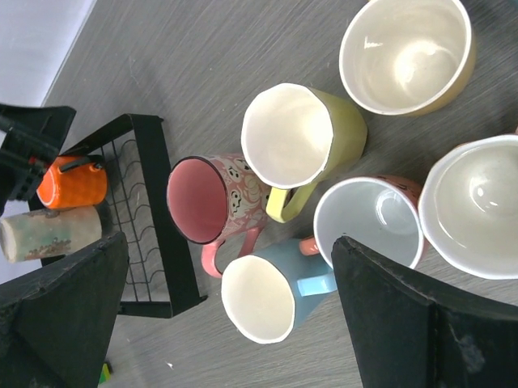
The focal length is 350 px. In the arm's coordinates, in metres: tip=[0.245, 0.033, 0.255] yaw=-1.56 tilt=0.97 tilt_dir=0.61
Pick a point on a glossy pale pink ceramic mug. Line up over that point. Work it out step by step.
Glossy pale pink ceramic mug: at (218, 193)
Going straight down, the gripper lands at: (392, 193)
Error right in the image ≈ -0.134 m
Error up in the image ≈ -0.001 m
Image right, in the arm's axes = (cos(yaw), sin(yaw)) = (cos(-1.56), sin(-1.56)) = (0.011, -1.000)
Image up, in the arm's axes = (-sin(yaw), cos(yaw)) = (1.000, 0.011)
Move = error right * image right + error up * image up = -0.134 * (0.011, -1.000) + (-0.001) * (1.000, 0.011) = (-0.002, 0.134) m
Target = tip + move = (0.245, 0.033) + (-0.002, 0.134) = (0.243, 0.167) m
Distance to move = sqrt((-0.002)^2 + 0.134^2) = 0.134 m
Lined up before the move (within 0.02 m)? 0.134 >= 0.02, so no
